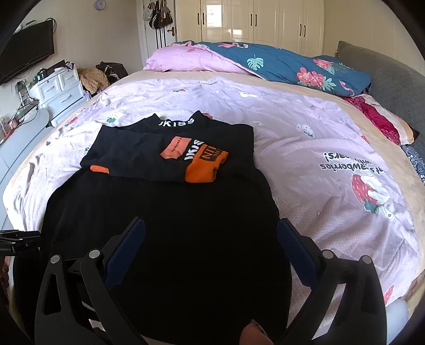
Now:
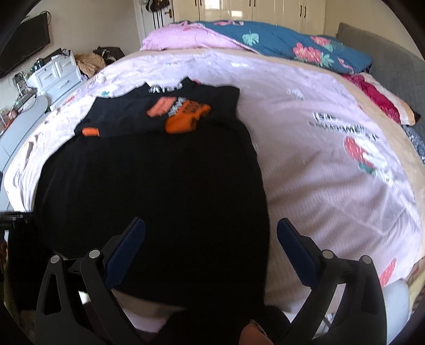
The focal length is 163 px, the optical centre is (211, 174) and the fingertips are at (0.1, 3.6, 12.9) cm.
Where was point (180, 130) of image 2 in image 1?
[200, 180]
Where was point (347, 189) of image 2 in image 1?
[354, 236]
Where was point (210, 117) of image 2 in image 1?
[229, 165]
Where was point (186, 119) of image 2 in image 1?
[206, 168]
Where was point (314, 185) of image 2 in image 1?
[328, 237]
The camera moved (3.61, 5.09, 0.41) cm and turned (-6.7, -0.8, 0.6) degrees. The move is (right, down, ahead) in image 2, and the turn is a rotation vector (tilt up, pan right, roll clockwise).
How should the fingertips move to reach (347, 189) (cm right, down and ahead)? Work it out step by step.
Same point in image 1: (354, 236)
Lens distortion: too large to triangulate
Estimated depth: about 16.3 cm
Right of the camera: about 18.4 cm
Down from the camera: about 2.1 cm
From the fingertips = (right, down, depth) - fingertips = (18.4, 2.1, 16.3) - (0.1, 3.6, 12.9) = (18.3, -1.5, 3.4) cm
Would the fingertips close on that exact spot? no
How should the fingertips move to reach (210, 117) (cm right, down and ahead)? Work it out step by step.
Same point in image 1: (229, 165)
Lens distortion: too large to triangulate
Estimated depth: about 26.2 cm
Right of the camera: about -0.1 cm
Down from the camera: about -9.6 cm
From the fingertips = (right, down, depth) - fingertips = (-0.1, -9.6, 26.2) - (0.1, 3.6, 12.9) = (-0.2, -13.2, 13.3) cm
Would the fingertips close on that exact spot? no
